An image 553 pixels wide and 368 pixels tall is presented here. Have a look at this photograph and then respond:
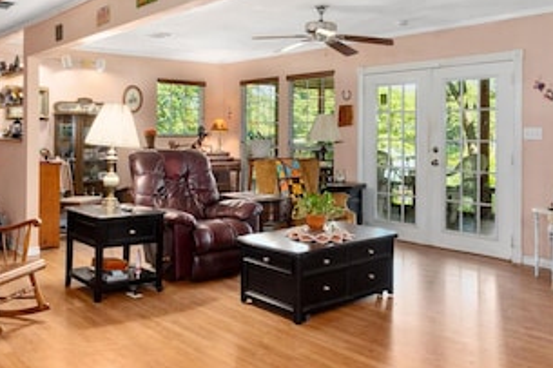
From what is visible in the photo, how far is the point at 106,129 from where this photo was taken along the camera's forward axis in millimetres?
4381

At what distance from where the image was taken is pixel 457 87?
6.47m

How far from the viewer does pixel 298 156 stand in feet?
26.9

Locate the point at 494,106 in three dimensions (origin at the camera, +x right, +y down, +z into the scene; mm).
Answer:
(2180, -806, 6212)

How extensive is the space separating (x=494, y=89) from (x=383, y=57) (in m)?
1.36

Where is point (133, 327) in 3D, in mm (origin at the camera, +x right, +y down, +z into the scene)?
(-929, 912, 3807)

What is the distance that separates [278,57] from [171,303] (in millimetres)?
4754

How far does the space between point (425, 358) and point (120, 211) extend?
2.38 m

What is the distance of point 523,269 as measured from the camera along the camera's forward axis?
5829mm

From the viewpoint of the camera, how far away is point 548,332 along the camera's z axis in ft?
13.1

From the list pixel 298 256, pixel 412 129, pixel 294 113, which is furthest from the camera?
pixel 294 113

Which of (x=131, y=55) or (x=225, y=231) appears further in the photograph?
(x=131, y=55)

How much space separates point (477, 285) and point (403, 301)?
36.0 inches

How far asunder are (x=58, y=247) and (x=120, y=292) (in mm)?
2043

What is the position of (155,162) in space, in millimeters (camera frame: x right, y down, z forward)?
(-1116, -204, 5324)

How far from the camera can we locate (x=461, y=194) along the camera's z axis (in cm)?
654

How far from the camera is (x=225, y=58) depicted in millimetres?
8714

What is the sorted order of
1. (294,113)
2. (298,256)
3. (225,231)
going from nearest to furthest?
(298,256), (225,231), (294,113)

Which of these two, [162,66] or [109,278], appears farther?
[162,66]

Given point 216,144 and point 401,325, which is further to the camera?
point 216,144

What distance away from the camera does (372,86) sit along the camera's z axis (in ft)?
23.7

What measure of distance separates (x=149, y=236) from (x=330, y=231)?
54.1 inches

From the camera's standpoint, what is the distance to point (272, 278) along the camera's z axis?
4159mm
